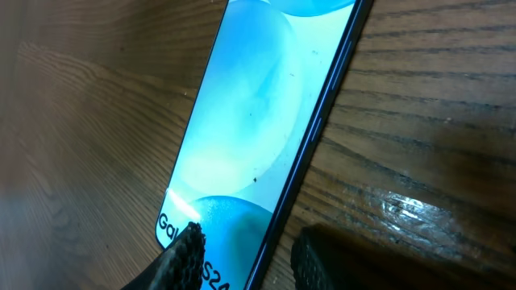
### gripper has to go right for the phone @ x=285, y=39? Answer yes or no.
Yes.

### The phone: how far in front of the fingers, along the direction the hand points (millimetres)? Answer in a sentence.
The phone is 47 millimeters ahead.

### As seen by the hand camera, should the hand move up or down to line up on the phone? Tell me briefly.
Should be up.

